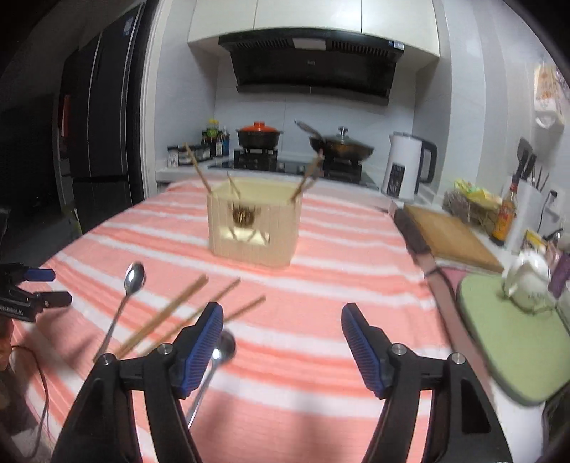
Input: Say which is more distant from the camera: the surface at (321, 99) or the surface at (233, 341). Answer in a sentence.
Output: It would be the surface at (321, 99).
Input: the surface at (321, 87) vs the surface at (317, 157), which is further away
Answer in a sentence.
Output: The surface at (317, 157) is the farther one.
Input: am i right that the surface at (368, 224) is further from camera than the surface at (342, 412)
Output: Yep
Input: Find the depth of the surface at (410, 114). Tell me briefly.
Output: Around 96.2 cm.
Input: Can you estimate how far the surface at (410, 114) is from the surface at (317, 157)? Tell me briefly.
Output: Estimated: 66.7 cm.
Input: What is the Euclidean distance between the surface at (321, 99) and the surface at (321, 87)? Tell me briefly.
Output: About 10.4 cm apart.
